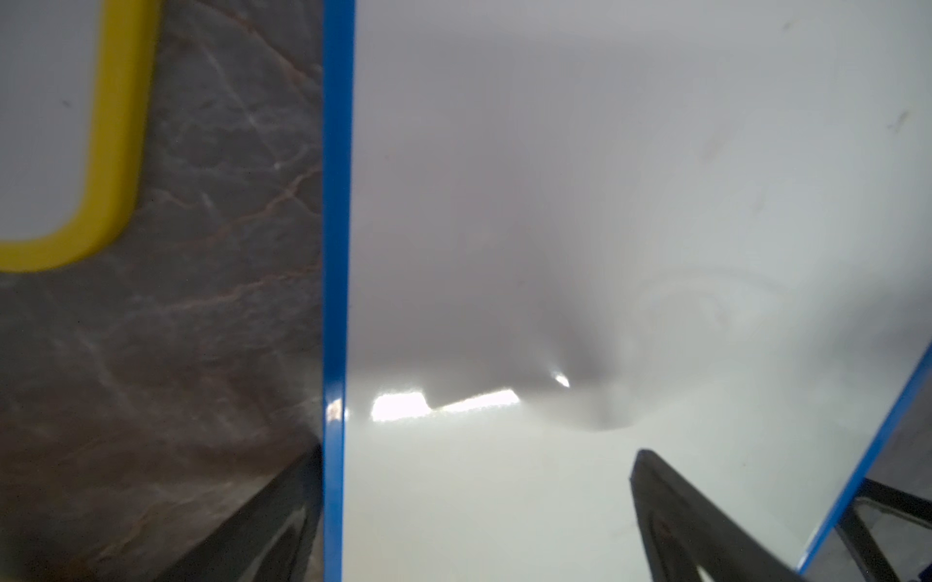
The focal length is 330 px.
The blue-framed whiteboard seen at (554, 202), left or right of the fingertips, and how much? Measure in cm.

right 2.0 cm

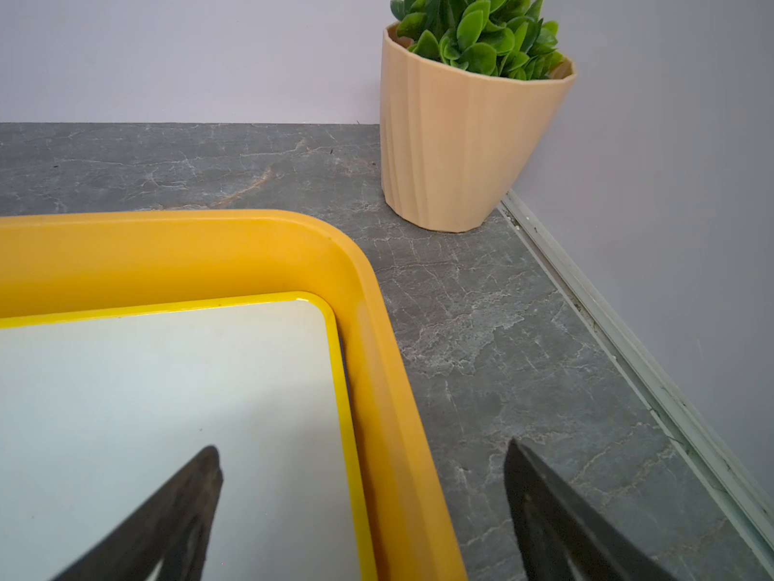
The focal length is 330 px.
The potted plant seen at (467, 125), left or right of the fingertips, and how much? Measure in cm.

right 6.7 cm

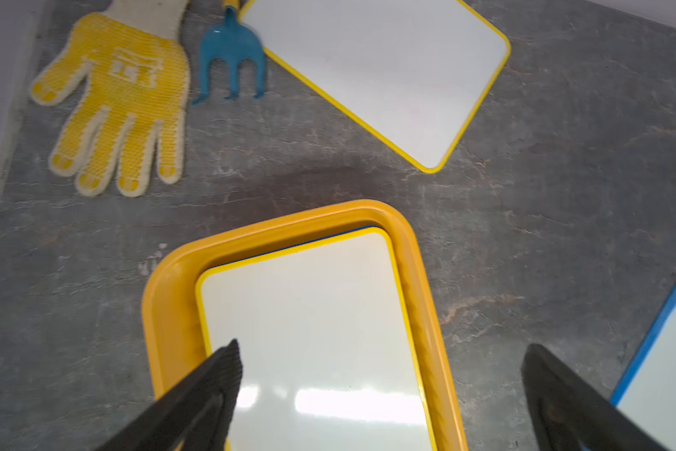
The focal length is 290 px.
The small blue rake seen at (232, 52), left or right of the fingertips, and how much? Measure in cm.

left 16.4 cm

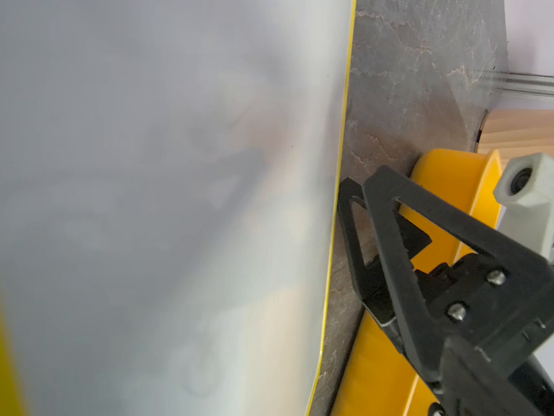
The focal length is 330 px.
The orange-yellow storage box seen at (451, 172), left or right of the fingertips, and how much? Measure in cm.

right 14.6 cm

